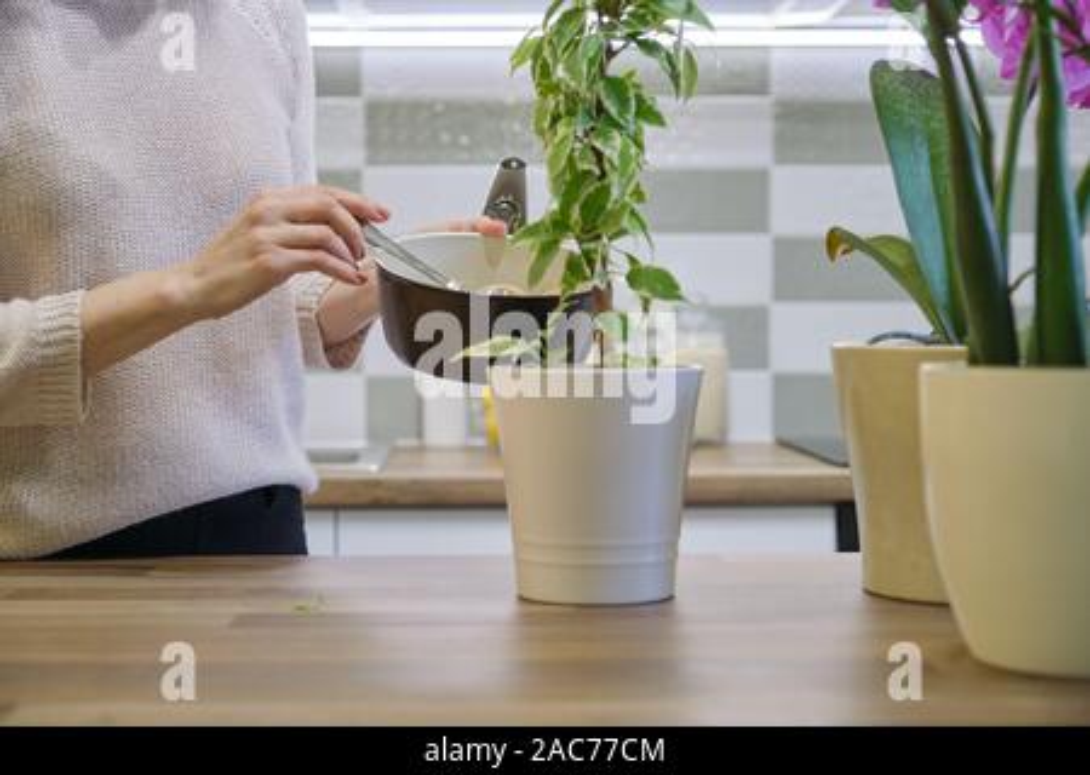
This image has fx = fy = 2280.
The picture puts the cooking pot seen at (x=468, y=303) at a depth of 1.5m.
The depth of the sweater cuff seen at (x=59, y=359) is 1.6m.
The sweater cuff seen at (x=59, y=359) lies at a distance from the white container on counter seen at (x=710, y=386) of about 1.3m.
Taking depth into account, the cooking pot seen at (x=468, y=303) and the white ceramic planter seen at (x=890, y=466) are 0.3m apart.
